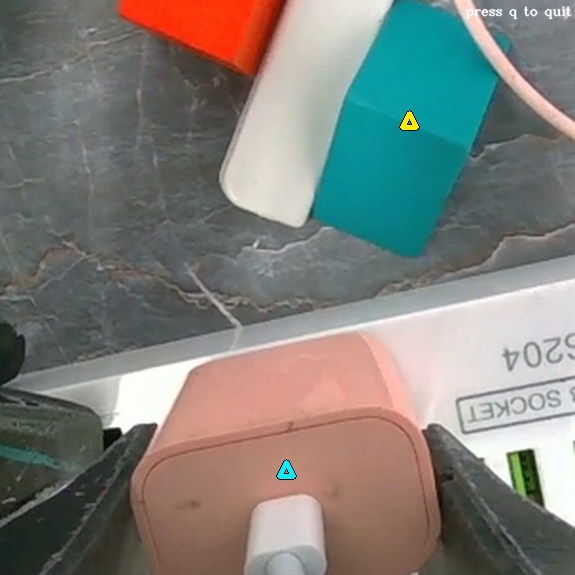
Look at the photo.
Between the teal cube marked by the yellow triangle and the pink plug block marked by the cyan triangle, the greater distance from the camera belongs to the teal cube.
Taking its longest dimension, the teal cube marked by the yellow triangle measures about 5 centimetres.
